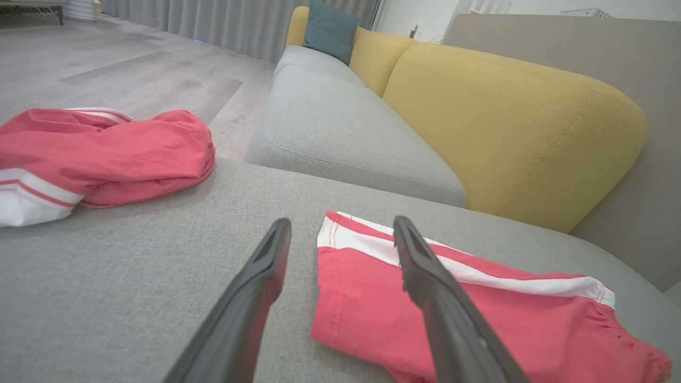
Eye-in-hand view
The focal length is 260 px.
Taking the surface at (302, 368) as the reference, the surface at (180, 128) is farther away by 11.2 centimetres.
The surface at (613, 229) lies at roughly 64.3 centimetres from the camera.
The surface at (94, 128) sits 25.5 centimetres from the camera.
